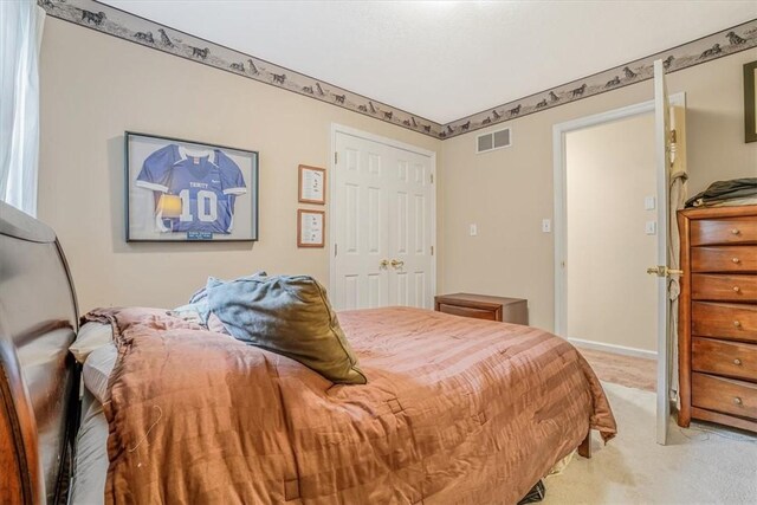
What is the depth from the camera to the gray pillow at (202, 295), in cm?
154.8
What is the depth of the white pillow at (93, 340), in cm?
108.6
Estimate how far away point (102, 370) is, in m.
0.922
